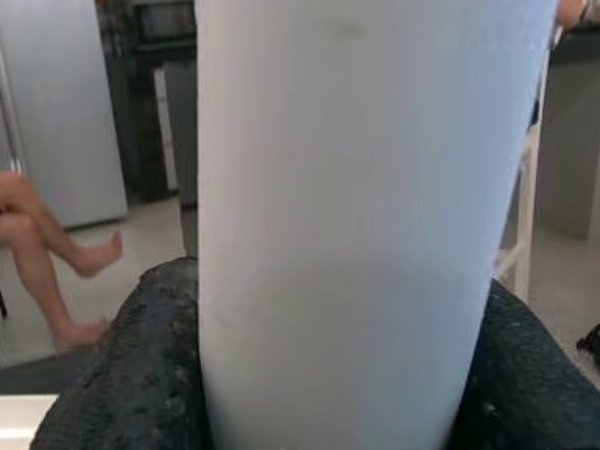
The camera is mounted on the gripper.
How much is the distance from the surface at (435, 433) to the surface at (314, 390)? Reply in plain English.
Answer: 0.015 metres
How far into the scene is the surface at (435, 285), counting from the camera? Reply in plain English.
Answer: Looks like 0.058 metres.
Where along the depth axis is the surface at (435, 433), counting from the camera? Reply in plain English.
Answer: It's 0.066 metres away.
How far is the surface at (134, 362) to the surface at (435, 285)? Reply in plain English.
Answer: Straight line: 0.030 metres.
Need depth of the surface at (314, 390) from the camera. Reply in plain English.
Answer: Looks like 0.060 metres.
